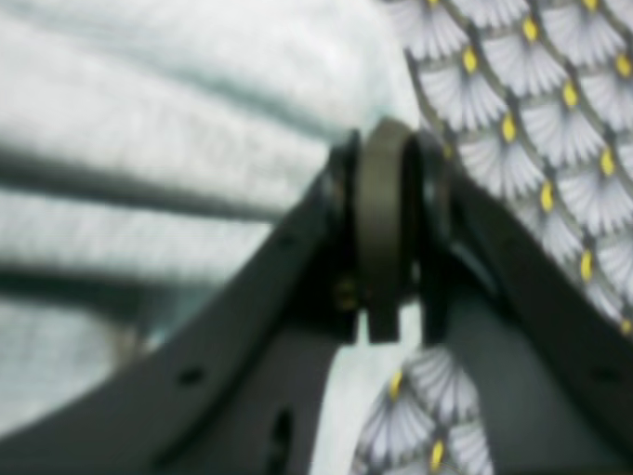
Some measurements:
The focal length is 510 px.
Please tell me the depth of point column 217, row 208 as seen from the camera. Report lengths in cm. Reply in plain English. Point column 217, row 208 lies at roughly 17 cm from the camera.
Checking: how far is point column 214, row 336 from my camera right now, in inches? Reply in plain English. The range from the camera to point column 214, row 336 is 3 in.
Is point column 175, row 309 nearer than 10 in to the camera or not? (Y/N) Y
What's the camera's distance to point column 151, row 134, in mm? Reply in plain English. The camera sees point column 151, row 134 at a depth of 164 mm.
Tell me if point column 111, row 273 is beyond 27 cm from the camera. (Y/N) N
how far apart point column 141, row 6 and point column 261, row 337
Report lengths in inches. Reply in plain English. Measured point to point, point column 141, row 6 and point column 261, row 337 are 5 in apart.
